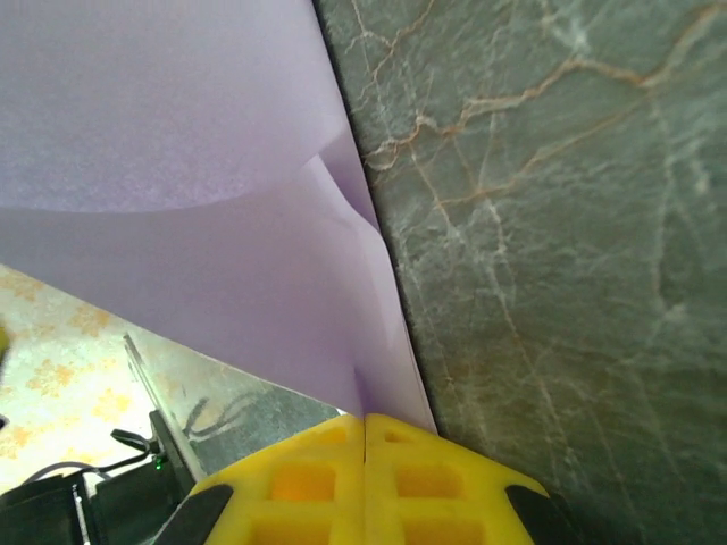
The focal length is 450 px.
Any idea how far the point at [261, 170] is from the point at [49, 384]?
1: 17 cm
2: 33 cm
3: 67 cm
3: 67 cm
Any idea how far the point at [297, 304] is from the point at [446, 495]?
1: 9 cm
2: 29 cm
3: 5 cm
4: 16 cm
3: 5 cm
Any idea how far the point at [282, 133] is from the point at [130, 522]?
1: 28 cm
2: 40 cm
2: 40 cm
